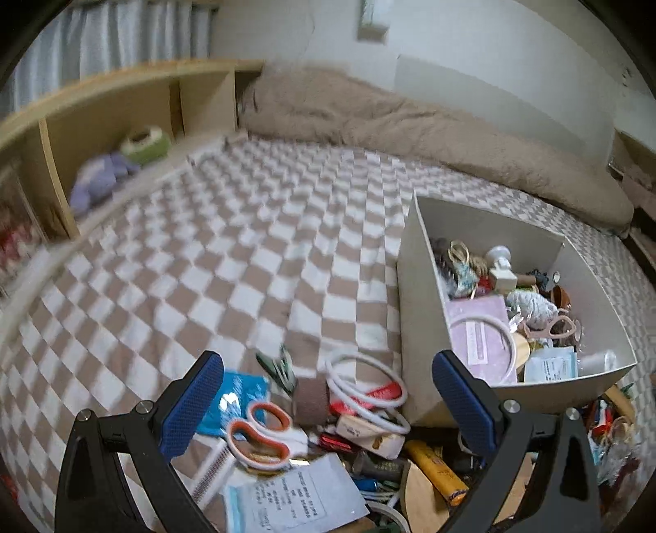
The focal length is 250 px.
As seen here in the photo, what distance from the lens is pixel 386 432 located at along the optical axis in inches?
6.05

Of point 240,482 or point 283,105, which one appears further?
point 283,105

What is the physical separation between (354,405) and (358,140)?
80.1cm

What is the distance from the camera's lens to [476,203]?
0.550 metres

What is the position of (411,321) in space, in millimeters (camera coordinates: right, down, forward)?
(87, 41, 241)

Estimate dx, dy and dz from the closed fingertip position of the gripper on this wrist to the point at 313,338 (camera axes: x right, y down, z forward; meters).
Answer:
(-0.011, 0.024, 0.124)

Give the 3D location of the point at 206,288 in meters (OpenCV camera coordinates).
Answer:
(-0.146, 0.010, 0.287)

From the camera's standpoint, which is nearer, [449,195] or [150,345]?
[150,345]

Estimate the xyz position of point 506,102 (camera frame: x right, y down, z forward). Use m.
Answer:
(0.826, -0.812, 0.694)

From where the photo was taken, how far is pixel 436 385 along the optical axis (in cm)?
10.0

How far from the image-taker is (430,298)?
0.192 m

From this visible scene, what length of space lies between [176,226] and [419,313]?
0.387 metres

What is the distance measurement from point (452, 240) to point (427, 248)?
0.156m

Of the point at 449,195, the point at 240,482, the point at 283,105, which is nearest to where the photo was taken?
the point at 240,482

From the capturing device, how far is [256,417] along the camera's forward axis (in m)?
0.181

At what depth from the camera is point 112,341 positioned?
0.668 ft

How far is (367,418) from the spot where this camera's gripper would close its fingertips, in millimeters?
67

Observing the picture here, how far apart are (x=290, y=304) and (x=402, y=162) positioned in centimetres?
64.9

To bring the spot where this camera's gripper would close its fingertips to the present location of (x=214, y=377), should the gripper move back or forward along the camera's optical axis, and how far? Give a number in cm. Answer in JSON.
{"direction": "back", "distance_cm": 3.4}

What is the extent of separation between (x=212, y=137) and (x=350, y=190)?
1.739 ft

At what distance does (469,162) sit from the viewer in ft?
2.285

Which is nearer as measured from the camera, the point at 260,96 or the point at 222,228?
the point at 222,228

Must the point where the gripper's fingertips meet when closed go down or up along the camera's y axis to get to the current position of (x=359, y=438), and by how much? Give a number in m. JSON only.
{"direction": "down", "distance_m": 0.086}

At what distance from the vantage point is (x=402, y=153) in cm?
73.7

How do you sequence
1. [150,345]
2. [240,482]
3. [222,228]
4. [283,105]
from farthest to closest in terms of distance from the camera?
[283,105] > [222,228] > [150,345] > [240,482]

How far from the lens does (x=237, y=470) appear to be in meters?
0.152

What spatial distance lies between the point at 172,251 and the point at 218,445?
0.925 ft
